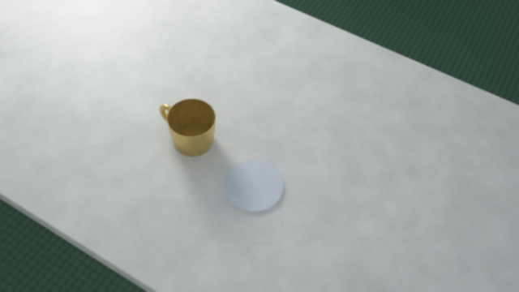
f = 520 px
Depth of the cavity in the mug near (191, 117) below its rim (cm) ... 6.3
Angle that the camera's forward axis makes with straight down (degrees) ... 35
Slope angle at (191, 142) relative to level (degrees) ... 85
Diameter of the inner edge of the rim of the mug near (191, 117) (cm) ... 8.0
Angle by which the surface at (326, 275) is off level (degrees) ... 0
